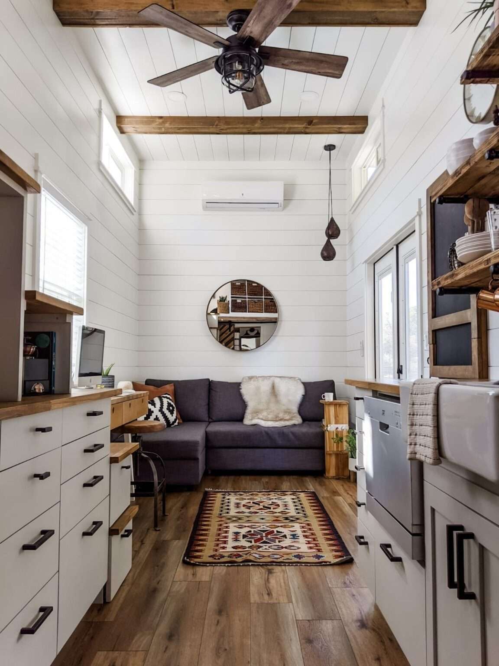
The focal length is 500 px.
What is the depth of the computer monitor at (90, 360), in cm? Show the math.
Opposite edges: (93, 327), (89, 387)
Real size ≈ 35.6 cm
Size in pixels = √((93 − 89)² + (387 − 327)²) = 60 px
Distance = focal length × real size ÷ size in pixels = 500 × 35.6 ÷ 60 = 296.7 cm
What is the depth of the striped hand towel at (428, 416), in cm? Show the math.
Opposite edges: (435, 378), (417, 460)
Real size ≈ 21.9 cm
Size in pixels = √((435 − 417)² + (460 − 378)²) = 84 px
Distance = focal length × real size ÷ size in pixels = 500 × 21.9 ÷ 84 = 130.4 cm
